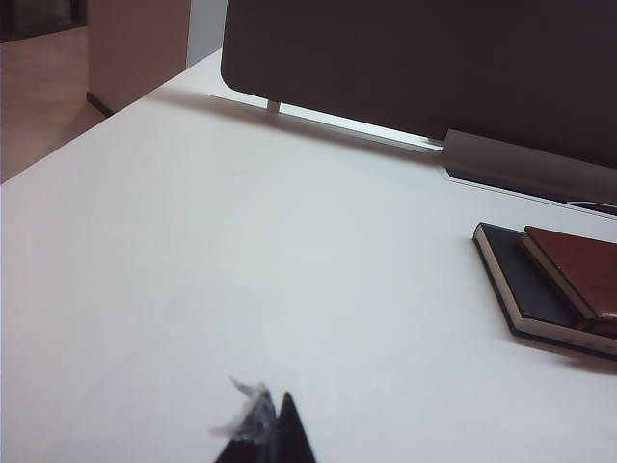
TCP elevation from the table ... 5.9 inches
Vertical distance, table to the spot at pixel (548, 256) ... 1.7 inches
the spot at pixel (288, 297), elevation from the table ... 0.0 inches
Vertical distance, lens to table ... 9.1 inches
